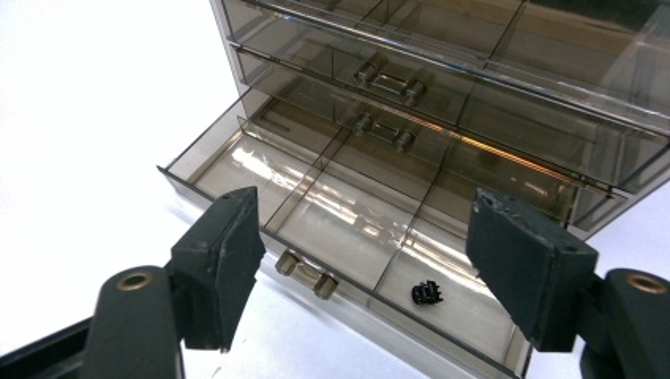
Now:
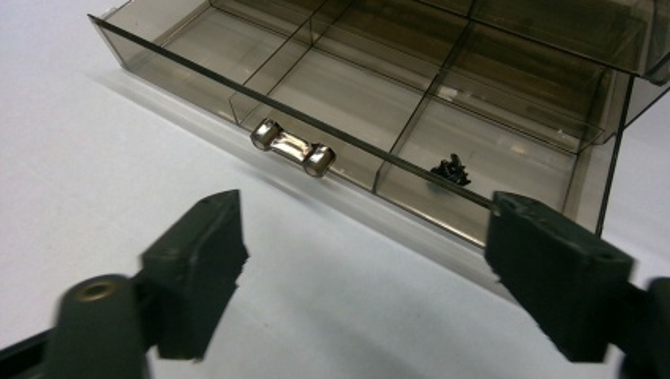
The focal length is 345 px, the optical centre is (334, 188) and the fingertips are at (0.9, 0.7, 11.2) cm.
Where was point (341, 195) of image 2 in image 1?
[343, 308]
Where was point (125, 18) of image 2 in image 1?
[181, 163]
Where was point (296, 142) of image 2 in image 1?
[309, 272]
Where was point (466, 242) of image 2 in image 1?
[437, 350]
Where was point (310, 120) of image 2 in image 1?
[319, 264]
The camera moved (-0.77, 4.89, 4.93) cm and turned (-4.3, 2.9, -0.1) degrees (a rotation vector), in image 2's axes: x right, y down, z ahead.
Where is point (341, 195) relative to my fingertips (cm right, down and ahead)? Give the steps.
Same point in image 1: (343, 308)
Lens distortion: small
With the camera's turn undone = (343, 308) rotated by (4.3, -2.9, 0.1) degrees = (325, 280)
Disparity in y = 280 − 195 = 85 px
Pixels from centre = 280 − 188 = 92 px
Depth = (focal length × move down − pixels from centre × move ahead) ÷ disparity = (345 × 4.89 − 92 × 4.93) ÷ 85 = (1687.05 − 453.56) ÷ 85 = 1233.49 ÷ 85 = 14.5 cm
Right of the camera = (x − centre x) × depth ÷ focal length = (341 − 334) × 14.5 ÷ 345 = 0.3 cm
Down from the camera = (y − centre y) × depth ÷ focal length = (195 − 188) × 14.5 ÷ 345 = 0.3 cm
From the fingertips = (right, down, depth) − fingertips = (0.3, 0.3, 14.5) − (0.9, 0.7, 11.2) = (-0.6, -0.4, 3.3) cm
Between the fingers? no
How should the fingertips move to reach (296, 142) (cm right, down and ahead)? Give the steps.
Same point in image 1: (309, 272)
Lens distortion: small
With the camera's turn undone = (309, 272) rotated by (4.3, -2.9, 0.1) degrees = (292, 245)
Disparity in y = 245 − 142 = 103 px
Pixels from centre = 245 − 188 = 57 px
Depth = (focal length × move down − pixels from centre × move ahead) ÷ disparity = (345 × 4.89 − 57 × 4.93) ÷ 103 = (1687.05 − 281.01) ÷ 103 = 1406.04 ÷ 103 = 13.7 cm
Right of the camera = (x − centre x) × depth ÷ focal length = (296 − 334) × 13.7 ÷ 345 = -1.5 cm
Down from the camera = (y − centre y) × depth ÷ focal length = (142 − 188) × 13.7 ÷ 345 = -1.8 cm
From the fingertips = (right, down, depth) − fingertips = (-1.5, -1.8, 13.7) − (0.9, 0.7, 11.2) = (-2.4, -2.5, 2.5) cm
Between the fingers? no
